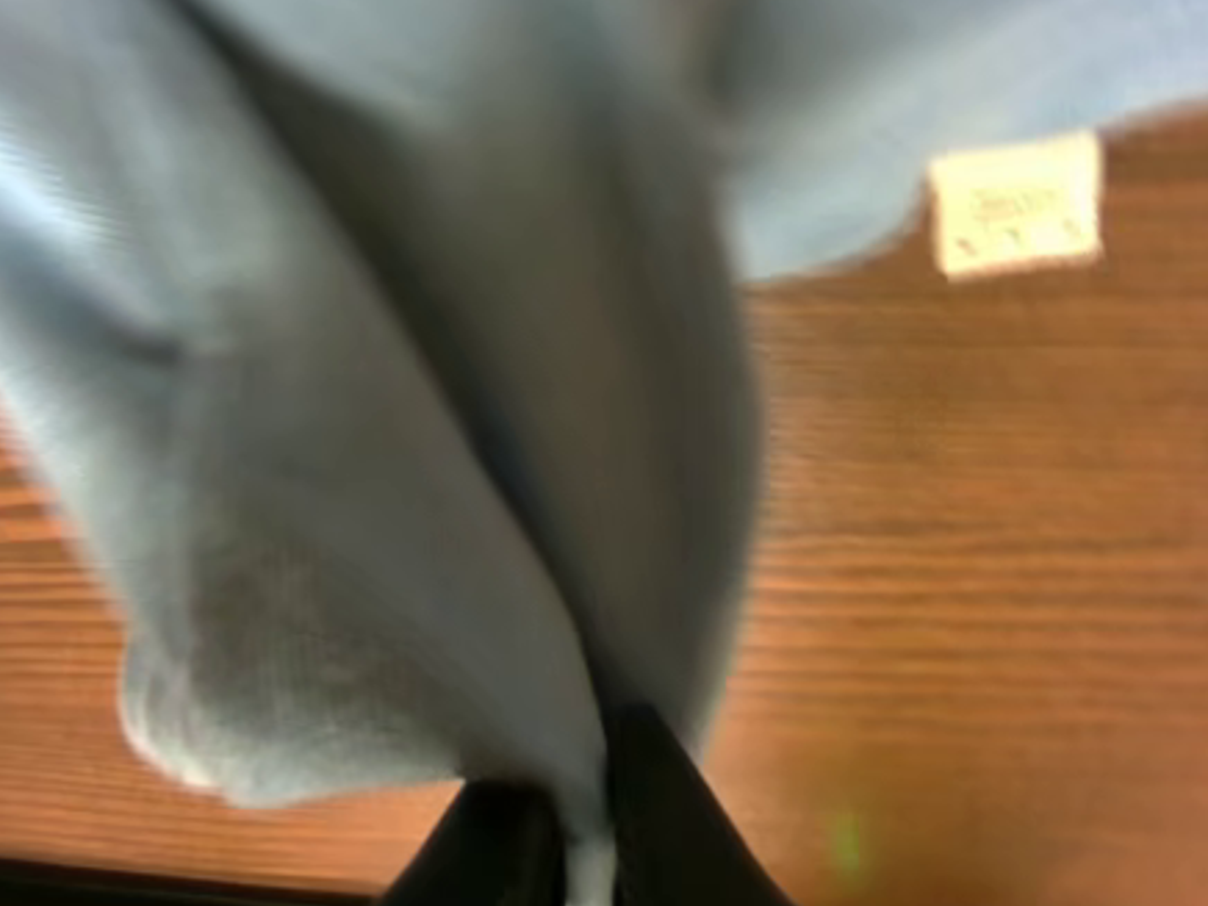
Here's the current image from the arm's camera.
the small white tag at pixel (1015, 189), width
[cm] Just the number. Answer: 2.7
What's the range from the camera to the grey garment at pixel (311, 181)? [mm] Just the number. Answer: 157
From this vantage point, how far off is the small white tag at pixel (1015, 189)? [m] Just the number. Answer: 0.153
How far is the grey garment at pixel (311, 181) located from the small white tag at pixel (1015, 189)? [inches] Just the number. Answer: 4.8
